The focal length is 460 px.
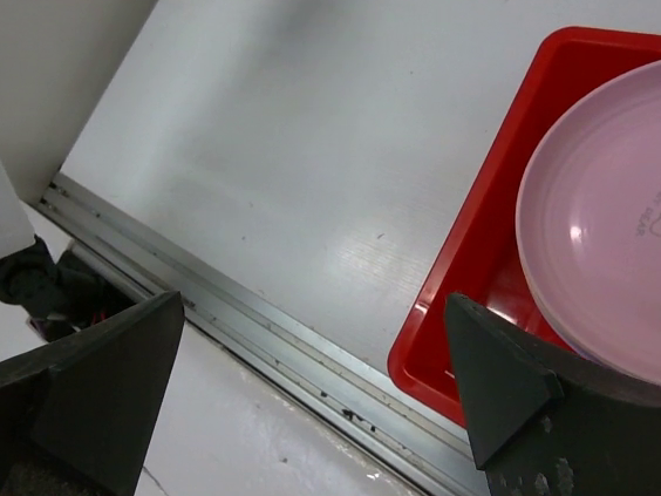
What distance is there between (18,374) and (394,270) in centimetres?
35.9

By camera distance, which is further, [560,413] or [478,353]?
[478,353]

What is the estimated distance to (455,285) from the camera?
1.090ft

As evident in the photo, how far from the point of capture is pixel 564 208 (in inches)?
12.34

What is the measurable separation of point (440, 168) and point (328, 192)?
0.116 metres

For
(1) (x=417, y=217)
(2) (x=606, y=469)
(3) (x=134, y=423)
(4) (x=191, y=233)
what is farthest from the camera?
(4) (x=191, y=233)

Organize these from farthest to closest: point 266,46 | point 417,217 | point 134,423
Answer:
point 266,46 → point 417,217 → point 134,423

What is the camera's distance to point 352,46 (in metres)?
0.521

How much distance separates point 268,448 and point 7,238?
321 millimetres

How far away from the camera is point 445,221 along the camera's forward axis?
412 millimetres

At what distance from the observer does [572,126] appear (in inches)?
12.03

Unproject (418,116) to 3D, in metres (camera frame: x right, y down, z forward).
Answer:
(0.088, -0.130, 0.455)

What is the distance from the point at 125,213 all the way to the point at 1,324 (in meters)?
0.262

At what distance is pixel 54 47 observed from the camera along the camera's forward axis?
685mm

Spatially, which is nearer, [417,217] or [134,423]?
[134,423]

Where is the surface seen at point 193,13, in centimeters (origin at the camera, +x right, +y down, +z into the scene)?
(-20.4, -35.1, 67.9)

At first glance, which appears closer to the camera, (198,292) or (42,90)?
(198,292)

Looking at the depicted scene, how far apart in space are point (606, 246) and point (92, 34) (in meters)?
0.772

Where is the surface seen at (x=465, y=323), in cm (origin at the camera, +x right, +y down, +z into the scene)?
(3.7, 2.1, 12.6)

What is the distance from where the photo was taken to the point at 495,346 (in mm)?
104

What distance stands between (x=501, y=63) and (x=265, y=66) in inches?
11.31

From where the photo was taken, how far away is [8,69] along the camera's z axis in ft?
2.143

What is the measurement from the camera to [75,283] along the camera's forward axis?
1.729 feet
